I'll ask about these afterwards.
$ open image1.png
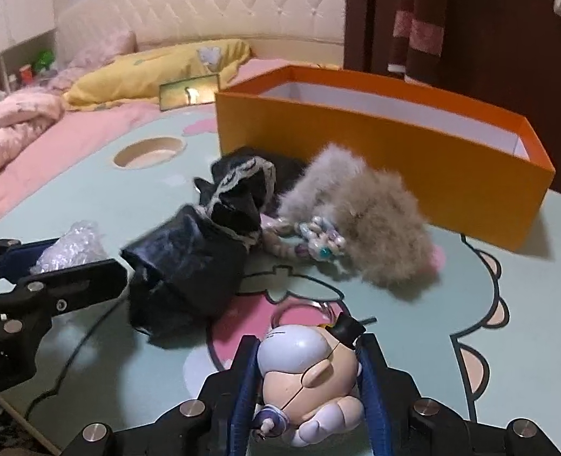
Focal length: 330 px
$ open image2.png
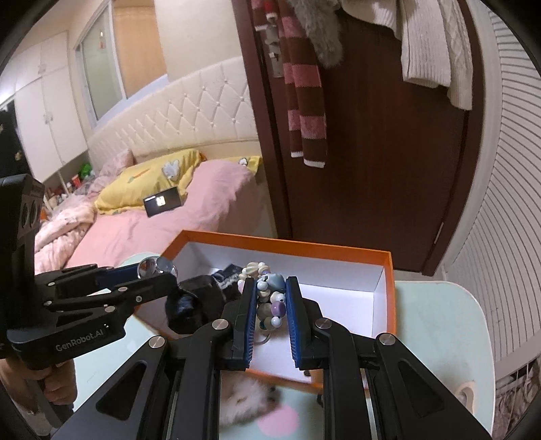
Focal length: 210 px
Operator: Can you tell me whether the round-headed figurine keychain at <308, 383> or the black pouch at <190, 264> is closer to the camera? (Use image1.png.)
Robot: The round-headed figurine keychain.
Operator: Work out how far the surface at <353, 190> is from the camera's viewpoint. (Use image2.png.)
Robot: Around 720 mm.
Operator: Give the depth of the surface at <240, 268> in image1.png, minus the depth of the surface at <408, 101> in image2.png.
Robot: -283 mm.
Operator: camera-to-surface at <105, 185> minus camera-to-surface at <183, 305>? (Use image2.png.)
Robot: Around 1027 mm.
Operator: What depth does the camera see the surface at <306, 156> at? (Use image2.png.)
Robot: Around 598 mm.
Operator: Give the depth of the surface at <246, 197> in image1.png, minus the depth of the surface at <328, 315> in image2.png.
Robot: -57 mm.
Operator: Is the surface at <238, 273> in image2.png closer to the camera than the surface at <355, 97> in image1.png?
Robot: Yes.
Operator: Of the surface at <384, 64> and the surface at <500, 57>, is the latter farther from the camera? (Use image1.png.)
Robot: No.
